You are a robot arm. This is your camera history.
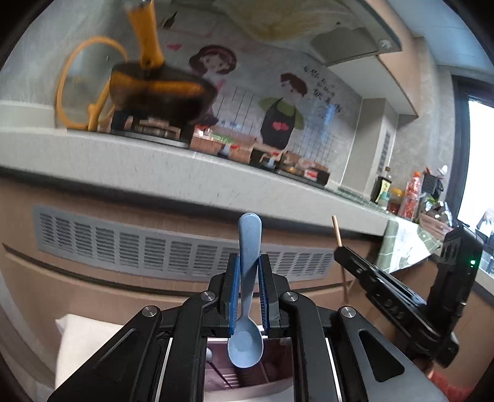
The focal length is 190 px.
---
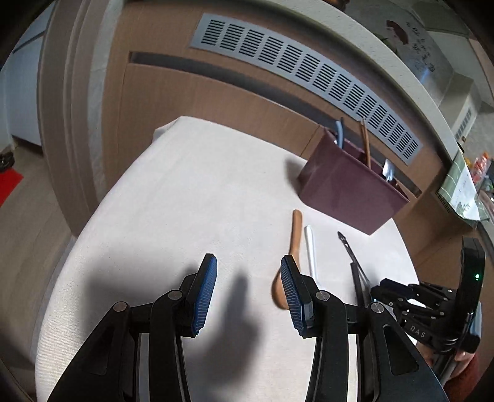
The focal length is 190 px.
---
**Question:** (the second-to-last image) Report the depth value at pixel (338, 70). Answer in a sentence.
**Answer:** The z-distance from the camera to pixel (338, 70) is 0.759 meters.

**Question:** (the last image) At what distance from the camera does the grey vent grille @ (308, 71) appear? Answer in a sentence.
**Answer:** The estimated depth of the grey vent grille @ (308, 71) from the camera is 0.274 meters.

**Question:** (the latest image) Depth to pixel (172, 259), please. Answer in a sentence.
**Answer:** As far as I can tell, pixel (172, 259) is 0.151 meters from the camera.

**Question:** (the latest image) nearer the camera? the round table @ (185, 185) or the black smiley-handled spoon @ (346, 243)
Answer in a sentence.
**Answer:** Looking at the round table @ (185, 185) and the black smiley-handled spoon @ (346, 243), the camera sits closer to the round table.

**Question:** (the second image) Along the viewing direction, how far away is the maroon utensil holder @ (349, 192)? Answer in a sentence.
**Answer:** The camera is separated from the maroon utensil holder @ (349, 192) by 0.254 meters.

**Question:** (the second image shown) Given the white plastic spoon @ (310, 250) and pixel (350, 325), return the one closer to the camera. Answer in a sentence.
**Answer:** Between pixel (350, 325) and the white plastic spoon @ (310, 250), the nearer to the camera turns out to be pixel (350, 325).

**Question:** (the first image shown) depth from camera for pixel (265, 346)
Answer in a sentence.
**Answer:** Pixel (265, 346) has a depth from the camera of 0.247 meters.

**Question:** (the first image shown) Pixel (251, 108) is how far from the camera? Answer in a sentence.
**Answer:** Seen from the camera, pixel (251, 108) lies at a depth of 0.753 meters.

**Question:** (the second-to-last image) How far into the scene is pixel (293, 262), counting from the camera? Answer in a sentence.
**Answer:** Pixel (293, 262) appears at a camera distance of 0.342 meters.

